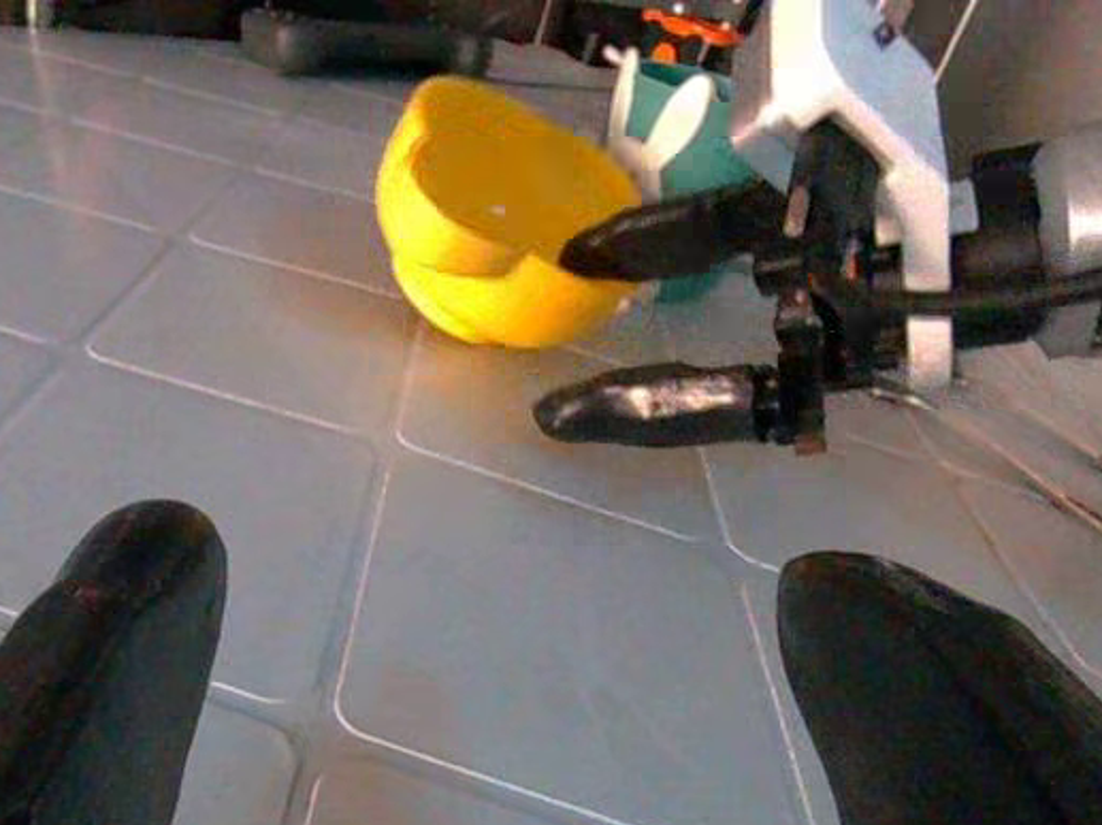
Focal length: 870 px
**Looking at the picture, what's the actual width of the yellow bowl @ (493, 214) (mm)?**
96 millimetres.

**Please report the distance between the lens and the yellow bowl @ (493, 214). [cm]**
32.2 centimetres.

